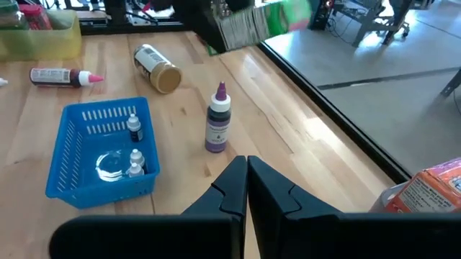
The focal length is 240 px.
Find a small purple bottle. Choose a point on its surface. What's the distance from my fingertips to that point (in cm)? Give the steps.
Where the fingertips would meet: at (251, 167), depth ≈ 10.9 cm
Small purple bottle: at (218, 111), depth ≈ 31.9 cm
Ahead = object depth - fingertip depth = 31.9 - 10.9 = 21.0 cm
Right of the fingertips ≈ -2.5 cm
Down from the fingertips ≈ -4.1 cm
Total distance = √(ahead² + right² + down²) = √(21.0² + (-2.5)² + (-4.1)²) = 21.5 cm
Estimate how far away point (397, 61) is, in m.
2.834
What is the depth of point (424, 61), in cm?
291.4
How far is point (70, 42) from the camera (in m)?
0.509
